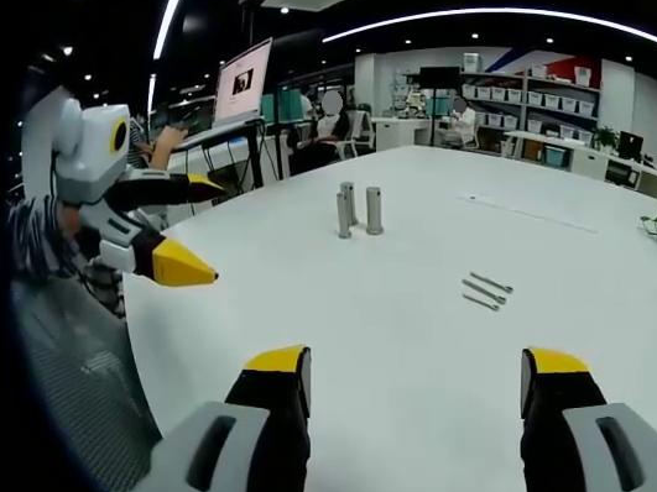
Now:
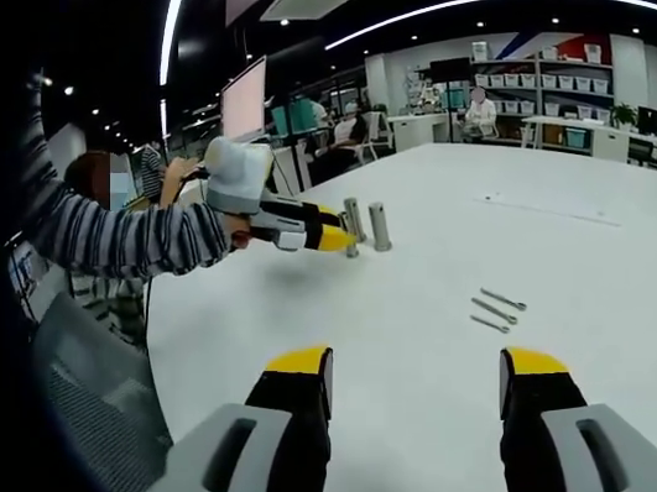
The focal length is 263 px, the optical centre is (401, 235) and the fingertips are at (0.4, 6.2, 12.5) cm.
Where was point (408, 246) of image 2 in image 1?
[399, 232]
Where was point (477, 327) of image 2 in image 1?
[467, 304]
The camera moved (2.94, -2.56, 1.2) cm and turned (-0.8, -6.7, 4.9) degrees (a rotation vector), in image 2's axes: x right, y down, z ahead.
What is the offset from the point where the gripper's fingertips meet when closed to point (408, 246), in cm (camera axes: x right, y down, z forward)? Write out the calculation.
In image 1: (399, 232)
Lens distortion: small
With the camera's turn undone = (399, 232) rotated by (0.8, 6.7, -4.9) degrees = (429, 227)
Parallax in x = 429 − 408 = 21 px
Pixels from centre = 429 − 401 = 28 px
Depth = (focal length × move right − pixels from centre × move ahead) / parallax = (263 × 2.94 − 28 × 1.2) / 21 = (773.22 − 33.6) / 21 = 739.62 / 21 = 35.2 cm
Right of the camera = (x − centre x) × depth / focal length = (408 − 401) × 35.2 / 263 = 0.9 cm
Down from the camera = (y − centre y) × depth / focal length = (246 − 235) × 35.2 / 263 = 1.5 cm
From the fingertips = (right, down, depth) − fingertips = (0.9, 1.5, 35.2) − (0.4, 6.2, 12.5) = (0.5, -4.7, 22.7) cm
Between the fingers? no
